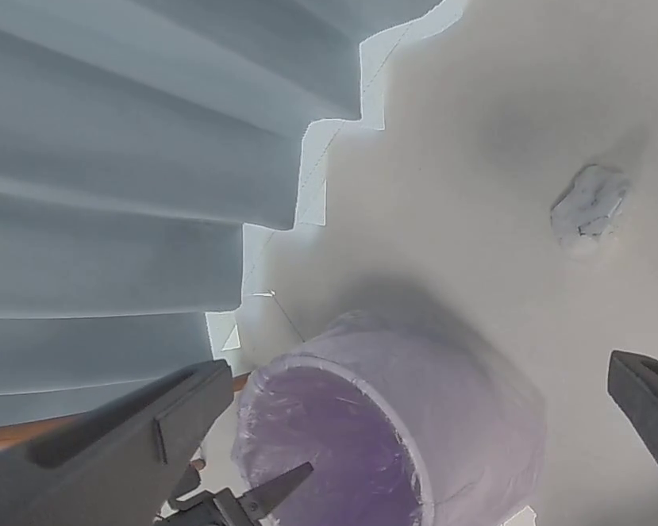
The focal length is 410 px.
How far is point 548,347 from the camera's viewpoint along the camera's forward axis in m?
0.457

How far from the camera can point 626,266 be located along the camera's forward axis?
390 millimetres

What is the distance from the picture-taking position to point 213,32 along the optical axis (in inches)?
15.37

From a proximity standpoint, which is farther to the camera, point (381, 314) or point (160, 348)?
point (160, 348)

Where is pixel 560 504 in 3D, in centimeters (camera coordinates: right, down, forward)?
(27.0, 32.3, 44.5)

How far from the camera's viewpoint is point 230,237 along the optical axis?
29.96 inches

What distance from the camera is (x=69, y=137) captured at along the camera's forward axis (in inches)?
16.55

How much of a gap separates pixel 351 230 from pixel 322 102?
209 millimetres

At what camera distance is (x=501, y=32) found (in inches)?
18.79

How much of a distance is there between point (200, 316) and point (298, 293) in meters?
0.244

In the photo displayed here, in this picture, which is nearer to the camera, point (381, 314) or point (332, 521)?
point (332, 521)

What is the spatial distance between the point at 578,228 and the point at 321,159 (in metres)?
0.451

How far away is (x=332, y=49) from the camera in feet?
1.815

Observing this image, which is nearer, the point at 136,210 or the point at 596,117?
the point at 596,117

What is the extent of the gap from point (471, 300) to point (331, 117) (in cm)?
34.5

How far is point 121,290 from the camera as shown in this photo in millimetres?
618

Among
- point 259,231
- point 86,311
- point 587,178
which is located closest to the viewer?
point 587,178

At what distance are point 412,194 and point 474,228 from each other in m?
0.110

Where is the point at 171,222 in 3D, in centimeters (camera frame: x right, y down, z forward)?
(-25.5, -5.8, 66.1)

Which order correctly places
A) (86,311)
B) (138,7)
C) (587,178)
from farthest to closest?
1. (86,311)
2. (587,178)
3. (138,7)

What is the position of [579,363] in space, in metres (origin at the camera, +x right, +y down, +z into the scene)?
(0.287, 0.133, 0.431)

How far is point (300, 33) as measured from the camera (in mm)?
499

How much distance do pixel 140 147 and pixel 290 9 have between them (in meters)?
0.263
